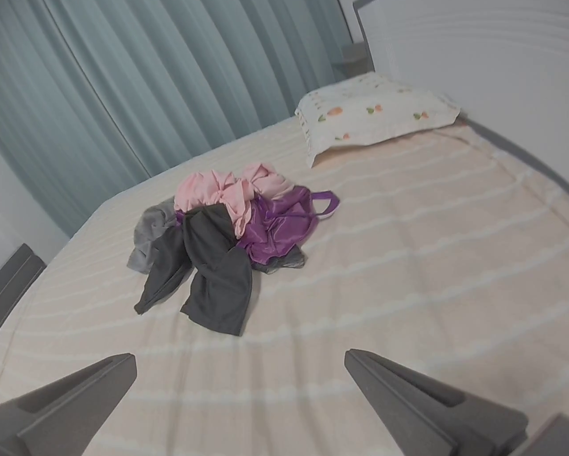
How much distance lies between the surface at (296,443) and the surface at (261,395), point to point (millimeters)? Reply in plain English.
That's roughly 67mm.
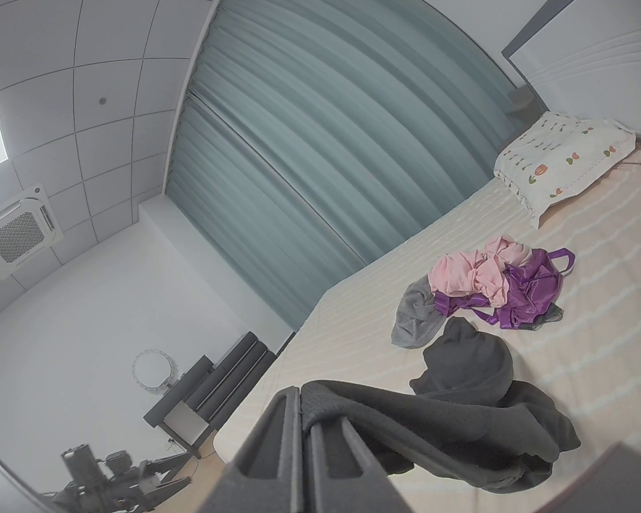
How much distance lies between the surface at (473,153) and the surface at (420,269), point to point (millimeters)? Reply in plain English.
That's roughly 965mm.
